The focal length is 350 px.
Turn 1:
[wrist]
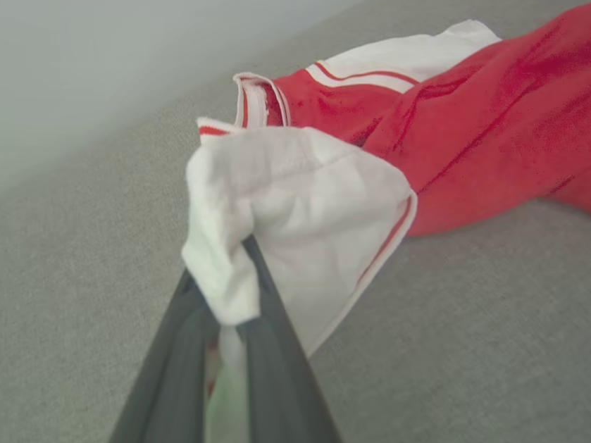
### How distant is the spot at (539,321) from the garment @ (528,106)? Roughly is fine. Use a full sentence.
The distance separating the garment @ (528,106) and the spot at (539,321) is roughly 0.11 meters.

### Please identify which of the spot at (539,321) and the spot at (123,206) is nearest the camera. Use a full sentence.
Of the spot at (539,321) and the spot at (123,206), the shallower in depth is the spot at (539,321).

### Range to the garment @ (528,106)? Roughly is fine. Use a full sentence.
Measured from the camera, the garment @ (528,106) is 0.20 meters away.

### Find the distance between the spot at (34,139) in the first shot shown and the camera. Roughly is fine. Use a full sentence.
The spot at (34,139) in the first shot shown sits 0.44 meters from the camera.

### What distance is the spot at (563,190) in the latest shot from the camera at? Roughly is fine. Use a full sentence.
The spot at (563,190) in the latest shot lies at roughly 0.21 meters from the camera.

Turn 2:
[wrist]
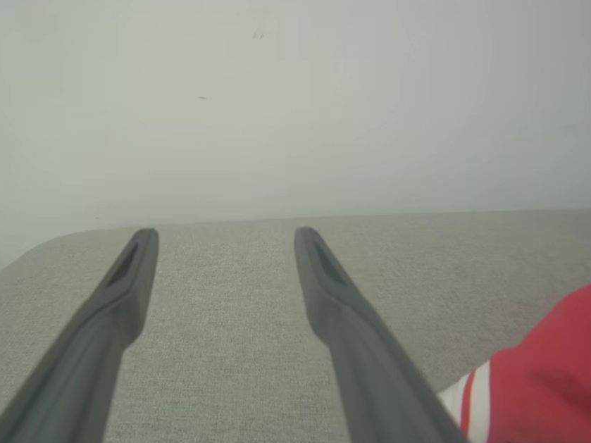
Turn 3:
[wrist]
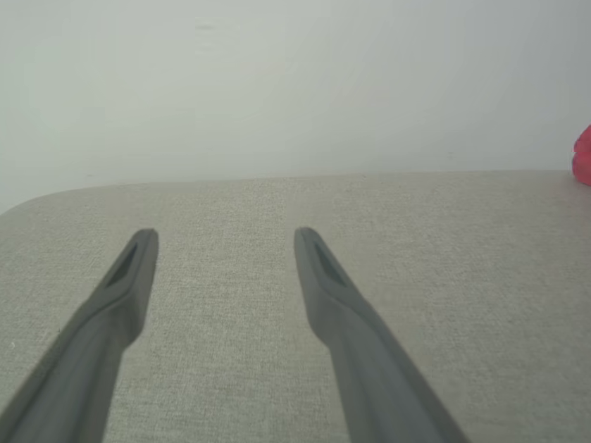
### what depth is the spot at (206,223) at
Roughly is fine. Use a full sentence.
The distance between the lens and the spot at (206,223) is 0.33 meters.

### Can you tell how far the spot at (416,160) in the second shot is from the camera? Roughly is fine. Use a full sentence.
From where the picture was taken, the spot at (416,160) in the second shot is about 0.69 meters away.

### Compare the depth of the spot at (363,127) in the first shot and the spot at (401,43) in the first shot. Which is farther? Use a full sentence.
Checking the spot at (363,127) in the first shot against the spot at (401,43) in the first shot, the farther from the camera turns out to be the spot at (401,43) in the first shot.

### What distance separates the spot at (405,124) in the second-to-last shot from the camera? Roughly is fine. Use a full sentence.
The distance between the lens and the spot at (405,124) in the second-to-last shot is 0.66 meters.

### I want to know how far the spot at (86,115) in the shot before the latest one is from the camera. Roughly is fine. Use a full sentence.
From the lens, the spot at (86,115) in the shot before the latest one is about 0.61 meters away.

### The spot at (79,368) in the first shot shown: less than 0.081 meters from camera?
no

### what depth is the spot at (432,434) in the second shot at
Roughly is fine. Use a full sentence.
The image puts the spot at (432,434) in the second shot at a depth of 0.06 meters.

